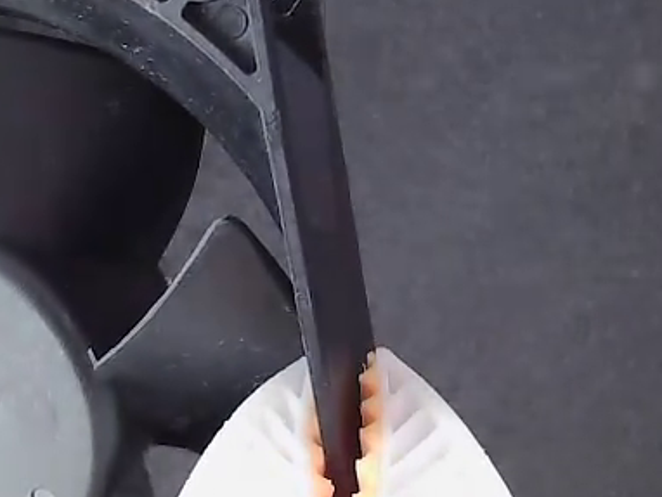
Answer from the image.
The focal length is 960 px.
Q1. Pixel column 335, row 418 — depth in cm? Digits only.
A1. 12.7

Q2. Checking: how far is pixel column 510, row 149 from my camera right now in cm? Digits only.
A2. 27.0

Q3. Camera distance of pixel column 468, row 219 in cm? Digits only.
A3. 27.4

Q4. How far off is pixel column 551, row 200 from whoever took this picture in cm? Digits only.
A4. 26.8

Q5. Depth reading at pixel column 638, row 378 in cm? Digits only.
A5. 26.3

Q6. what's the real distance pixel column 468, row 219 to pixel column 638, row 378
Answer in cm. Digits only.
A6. 6.9

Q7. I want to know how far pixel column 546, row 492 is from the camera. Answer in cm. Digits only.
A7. 27.1

